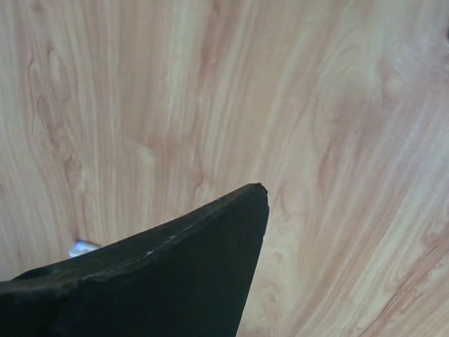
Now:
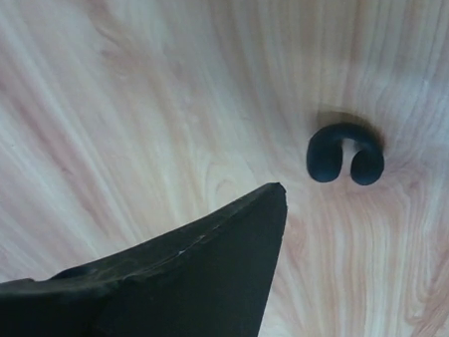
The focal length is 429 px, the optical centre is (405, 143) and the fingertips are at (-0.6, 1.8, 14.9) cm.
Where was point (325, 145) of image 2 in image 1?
out of view
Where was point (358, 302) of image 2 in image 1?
[390, 209]
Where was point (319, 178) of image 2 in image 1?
out of view
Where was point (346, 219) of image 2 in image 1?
[434, 107]
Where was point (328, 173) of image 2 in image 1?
out of view
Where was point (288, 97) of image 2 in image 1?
out of view
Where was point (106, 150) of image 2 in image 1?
out of view
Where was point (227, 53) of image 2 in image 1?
out of view
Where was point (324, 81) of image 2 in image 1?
out of view
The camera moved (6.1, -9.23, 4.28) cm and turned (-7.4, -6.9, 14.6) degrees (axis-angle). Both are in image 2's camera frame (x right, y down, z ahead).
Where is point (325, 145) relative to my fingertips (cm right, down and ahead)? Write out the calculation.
Match in image 1: out of view, so can't triangulate
Depth ≈ 14.3 cm
Right of the camera = (x - centre x) * depth / focal length = (325 - 405) * 14.3 / 429 = -2.7 cm
Down from the camera = (y - centre y) * depth / focal length = (145 - 143) * 14.3 / 429 = 0.1 cm
From the fingertips = (right, down, depth) - fingertips = (-2.7, 0.1, 14.3) - (-0.6, 1.8, 14.9) = (-2.1, -1.7, -0.6) cm
Between the fingers? maybe
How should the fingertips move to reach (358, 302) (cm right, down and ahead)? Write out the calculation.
Match in image 1: (390, 209)
Lens distortion: small
Corrected for the turn = (390, 209) rotated by (7.4, 6.9, -14.6) degrees = (451, 149)
Disparity in y = 149 - 302 = -153 px
Pixels from centre = 149 - 143 = 6 px
Depth = (focal length * move down - pixels from centre * move ahead) / disparity = (429 * (-9.23) - 6 * 4.28) / (-153) = (-3959.67 - 25.68) / (-153) = -3985.35 / (-153) = 26.0 cm
Right of the camera = (x - centre x) * depth / focal length = (358 - 405) * 26.0 / 429 = -2.8 cm
Down from the camera = (y - centre y) * depth / focal length = (302 - 143) * 26.0 / 429 = 9.6 cm
From the fingertips = (right, down, depth) - fingertips = (-2.8, 9.6, 26.0) - (-0.6, 1.8, 14.9) = (-2.2, 7.8, 11.1) cm
Between the fingers? no
